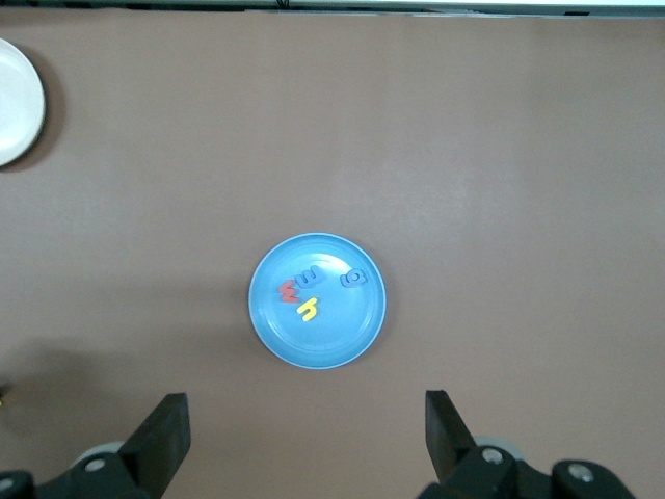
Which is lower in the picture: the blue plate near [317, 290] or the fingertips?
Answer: the fingertips
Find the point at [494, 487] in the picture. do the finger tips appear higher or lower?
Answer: higher
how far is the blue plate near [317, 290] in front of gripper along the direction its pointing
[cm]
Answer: 42.9 centimetres
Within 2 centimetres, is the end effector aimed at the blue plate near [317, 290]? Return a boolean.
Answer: false
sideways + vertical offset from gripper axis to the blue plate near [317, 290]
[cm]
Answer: 1.1 centimetres left and 4.8 centimetres down
